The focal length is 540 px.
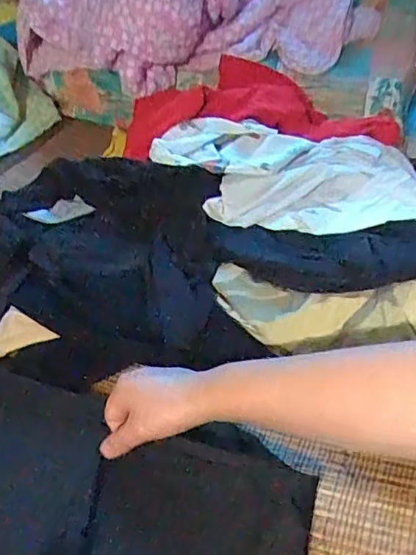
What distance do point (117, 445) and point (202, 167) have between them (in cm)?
32.4

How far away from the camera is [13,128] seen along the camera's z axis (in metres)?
0.880

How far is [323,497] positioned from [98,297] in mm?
297

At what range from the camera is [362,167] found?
634 mm

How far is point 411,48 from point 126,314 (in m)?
0.619

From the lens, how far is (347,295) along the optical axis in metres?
0.484

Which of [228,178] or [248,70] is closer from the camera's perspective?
[228,178]

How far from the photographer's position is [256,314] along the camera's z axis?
52.5 centimetres

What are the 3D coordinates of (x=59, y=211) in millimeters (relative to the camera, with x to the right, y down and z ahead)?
(-187, -80, 696)

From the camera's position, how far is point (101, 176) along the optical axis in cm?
67.9

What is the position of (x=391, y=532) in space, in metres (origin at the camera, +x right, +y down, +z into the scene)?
(0.140, 0.195, 0.399)

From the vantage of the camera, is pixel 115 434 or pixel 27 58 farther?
pixel 27 58

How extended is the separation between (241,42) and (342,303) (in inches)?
20.85

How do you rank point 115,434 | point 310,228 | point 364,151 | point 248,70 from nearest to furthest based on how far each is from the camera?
point 115,434 < point 310,228 < point 364,151 < point 248,70

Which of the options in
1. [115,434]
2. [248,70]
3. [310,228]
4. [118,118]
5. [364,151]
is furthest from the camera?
[118,118]

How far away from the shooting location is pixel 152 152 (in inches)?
25.40

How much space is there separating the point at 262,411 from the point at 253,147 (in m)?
0.359

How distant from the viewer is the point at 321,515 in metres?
0.415

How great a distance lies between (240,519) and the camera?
0.413 meters

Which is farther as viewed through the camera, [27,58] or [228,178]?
[27,58]

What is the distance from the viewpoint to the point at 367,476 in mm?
437

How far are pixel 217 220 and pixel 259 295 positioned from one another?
0.119 meters

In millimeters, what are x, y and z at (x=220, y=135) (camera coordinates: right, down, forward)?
(15, -165, 672)
